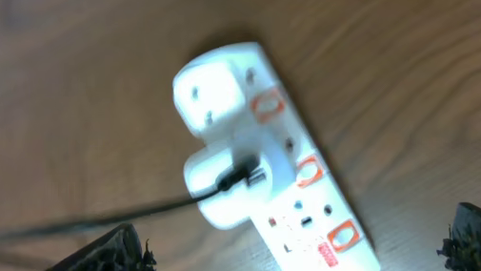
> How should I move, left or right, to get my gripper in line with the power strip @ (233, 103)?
left
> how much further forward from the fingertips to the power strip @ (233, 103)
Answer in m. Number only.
0.126
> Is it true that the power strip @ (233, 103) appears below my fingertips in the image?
no
